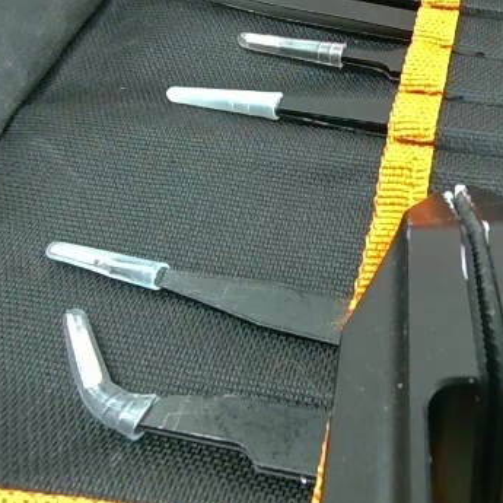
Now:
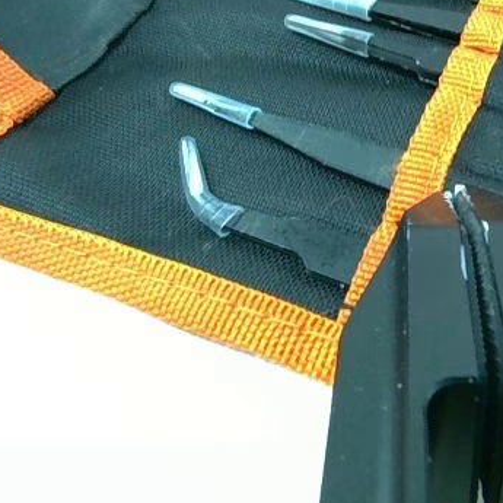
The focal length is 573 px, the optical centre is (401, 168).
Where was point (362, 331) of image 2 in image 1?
on the gripper
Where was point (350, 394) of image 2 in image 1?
on the gripper
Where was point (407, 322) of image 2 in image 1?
on the gripper
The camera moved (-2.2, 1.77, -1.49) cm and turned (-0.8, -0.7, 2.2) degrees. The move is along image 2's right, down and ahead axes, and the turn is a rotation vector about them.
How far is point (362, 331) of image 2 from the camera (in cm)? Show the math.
In image 1: it moves with the camera, so can't triangulate
Depth ≈ 6.7 cm
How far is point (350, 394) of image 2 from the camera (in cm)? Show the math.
In image 1: it moves with the camera, so can't triangulate
Depth ≈ 6.1 cm
